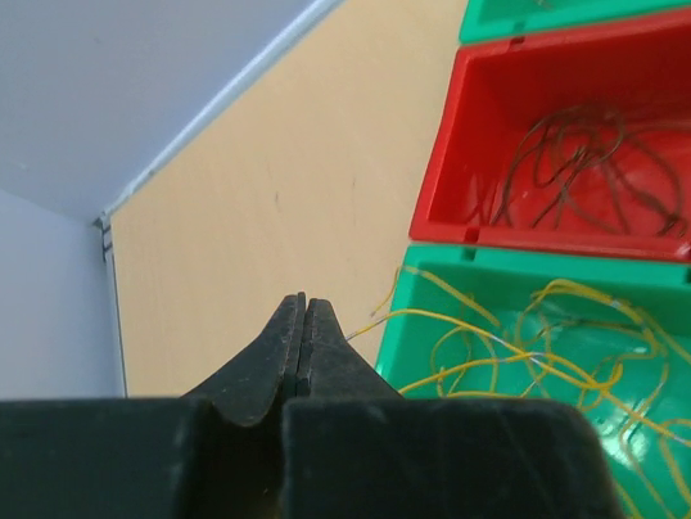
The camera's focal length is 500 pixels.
In this image, the depth of the surface at (297, 387) is roughly 8.4 centimeters.
The camera sees the surface at (481, 8) at a depth of 28.3 centimeters.
Of the surface at (332, 252) and the surface at (627, 73), the lower depth value goes to the surface at (627, 73).
The distance from the camera to the surface at (280, 234) is 42.3 centimeters.
In the real scene, the surface at (347, 193) and the surface at (280, 234) are separated by 6.9 centimeters, point to point.
Going straight from the surface at (411, 120) to the surface at (297, 387) covers 33.5 centimeters.
